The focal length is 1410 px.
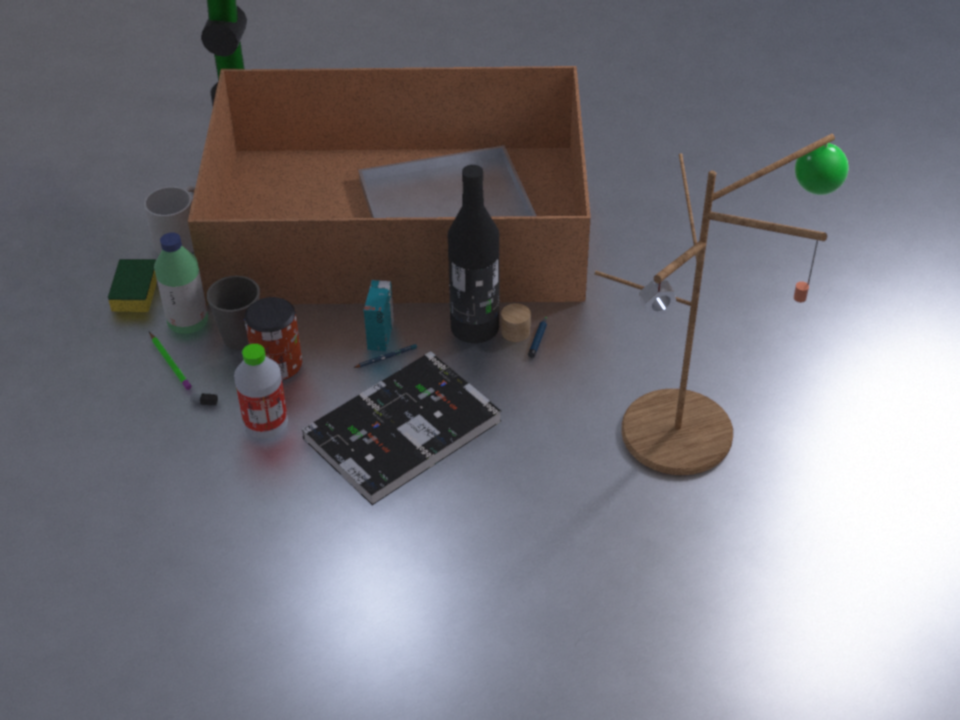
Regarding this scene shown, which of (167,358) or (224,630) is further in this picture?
(167,358)

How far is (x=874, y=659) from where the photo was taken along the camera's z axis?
5.764ft

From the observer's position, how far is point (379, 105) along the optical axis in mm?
2429

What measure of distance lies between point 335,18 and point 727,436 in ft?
4.248

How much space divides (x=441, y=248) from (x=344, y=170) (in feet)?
1.299

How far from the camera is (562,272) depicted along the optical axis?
2176 millimetres

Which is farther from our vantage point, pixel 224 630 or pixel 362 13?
pixel 362 13

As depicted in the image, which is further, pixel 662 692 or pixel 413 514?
pixel 413 514

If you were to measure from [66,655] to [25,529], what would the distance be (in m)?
0.222

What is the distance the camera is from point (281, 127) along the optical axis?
2.461 metres

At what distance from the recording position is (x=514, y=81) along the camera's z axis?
94.32 inches

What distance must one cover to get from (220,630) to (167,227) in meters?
0.742

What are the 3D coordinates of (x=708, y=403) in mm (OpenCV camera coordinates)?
(331, 63, 2045)

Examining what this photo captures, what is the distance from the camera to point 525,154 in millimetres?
2483

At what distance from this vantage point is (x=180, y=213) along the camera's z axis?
7.373 ft

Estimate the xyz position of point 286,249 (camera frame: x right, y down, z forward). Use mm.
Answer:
(-294, -168, 2141)

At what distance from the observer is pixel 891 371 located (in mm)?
2107
